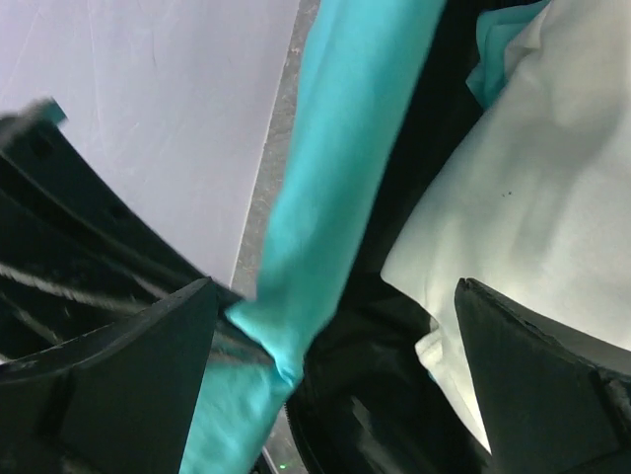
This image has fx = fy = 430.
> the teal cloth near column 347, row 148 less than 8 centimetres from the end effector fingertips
Yes.
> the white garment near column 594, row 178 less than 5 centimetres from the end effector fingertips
No.
